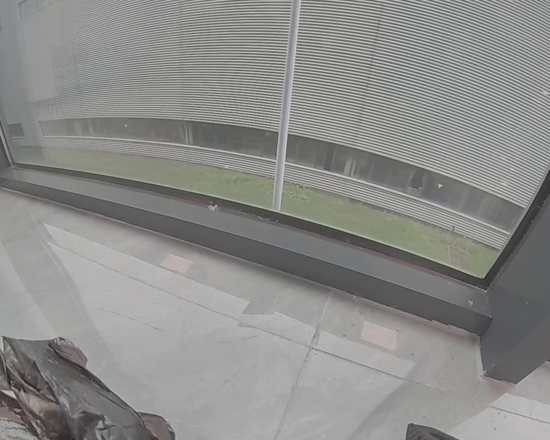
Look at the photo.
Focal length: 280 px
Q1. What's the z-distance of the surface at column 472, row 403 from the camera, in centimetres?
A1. Roughly 27.2 centimetres.

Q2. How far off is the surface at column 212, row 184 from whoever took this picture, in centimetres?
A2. Depth: 53.6 centimetres.

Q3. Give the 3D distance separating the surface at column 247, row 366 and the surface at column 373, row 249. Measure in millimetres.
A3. My estimate is 289 millimetres.

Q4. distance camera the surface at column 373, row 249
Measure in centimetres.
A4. I'd say 46.5 centimetres.

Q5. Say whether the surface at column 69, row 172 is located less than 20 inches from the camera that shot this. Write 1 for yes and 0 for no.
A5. 0

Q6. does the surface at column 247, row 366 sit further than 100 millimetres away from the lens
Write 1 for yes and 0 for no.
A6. 1

